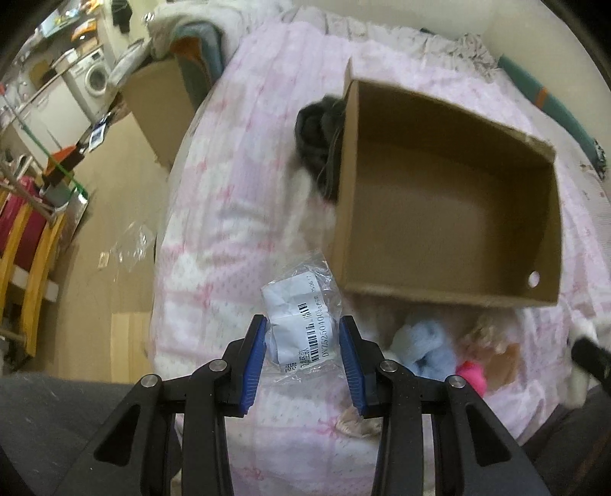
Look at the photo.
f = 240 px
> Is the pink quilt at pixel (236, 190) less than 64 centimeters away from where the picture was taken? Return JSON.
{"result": true}
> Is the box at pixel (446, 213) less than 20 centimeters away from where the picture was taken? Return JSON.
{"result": false}
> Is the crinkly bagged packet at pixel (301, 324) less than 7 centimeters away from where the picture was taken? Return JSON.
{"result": false}
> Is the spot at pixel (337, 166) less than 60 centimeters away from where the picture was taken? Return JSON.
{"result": true}
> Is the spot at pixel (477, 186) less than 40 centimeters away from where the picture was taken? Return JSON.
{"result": true}
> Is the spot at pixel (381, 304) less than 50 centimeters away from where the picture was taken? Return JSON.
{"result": true}
